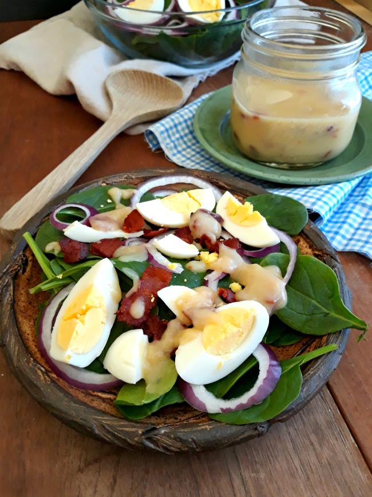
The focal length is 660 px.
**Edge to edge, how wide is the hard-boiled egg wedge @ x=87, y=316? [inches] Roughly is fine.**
1in

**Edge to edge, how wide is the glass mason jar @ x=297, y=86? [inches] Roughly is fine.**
3in

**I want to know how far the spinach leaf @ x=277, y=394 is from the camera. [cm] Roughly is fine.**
28cm

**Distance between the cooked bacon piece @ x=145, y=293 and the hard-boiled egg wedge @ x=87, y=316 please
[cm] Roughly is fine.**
3cm

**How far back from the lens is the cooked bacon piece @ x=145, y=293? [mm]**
307mm

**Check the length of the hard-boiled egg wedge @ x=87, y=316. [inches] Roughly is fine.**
2in

